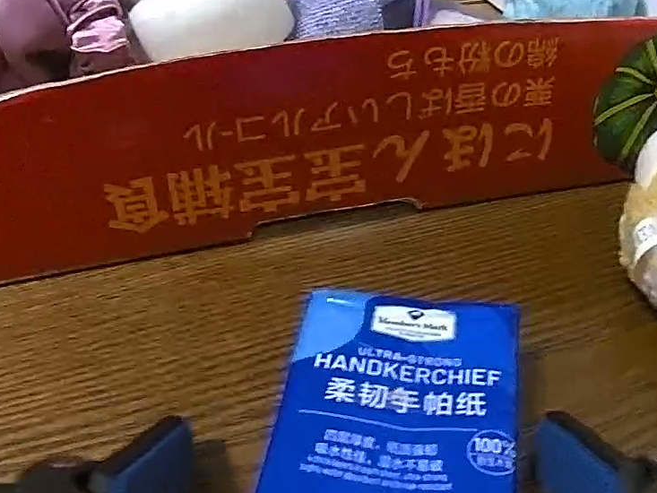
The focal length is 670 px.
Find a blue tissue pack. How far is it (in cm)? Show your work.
Location: (386, 473)
Opposite edges: (270, 438), (516, 460)
Size in pixels = √((516 - 270)² + (460 - 438)²) = 247 px
True size ≈ 5.1 cm
Depth = focal length · true size / size in pixels = 670 · 5.1 / 247 = 13.8 cm
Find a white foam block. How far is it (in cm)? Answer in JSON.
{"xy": [227, 4], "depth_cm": 23.9}
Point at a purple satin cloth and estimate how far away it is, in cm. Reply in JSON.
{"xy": [43, 15], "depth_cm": 21.4}
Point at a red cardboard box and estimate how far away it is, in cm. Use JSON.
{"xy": [168, 157], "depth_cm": 19.8}
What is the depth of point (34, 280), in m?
0.216
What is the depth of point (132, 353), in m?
0.191
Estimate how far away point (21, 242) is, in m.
0.204
